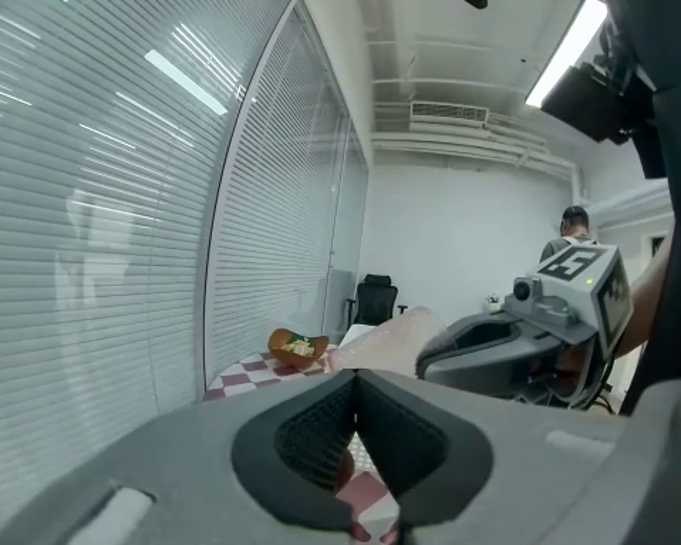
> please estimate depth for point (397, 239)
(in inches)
~107.6 inches.
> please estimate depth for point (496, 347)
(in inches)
~4.7 inches.
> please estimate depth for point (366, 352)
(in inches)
~6.5 inches.
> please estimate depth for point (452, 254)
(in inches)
~100.1 inches.
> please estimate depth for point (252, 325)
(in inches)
~34.0 inches.
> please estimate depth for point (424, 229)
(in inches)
~104.0 inches.
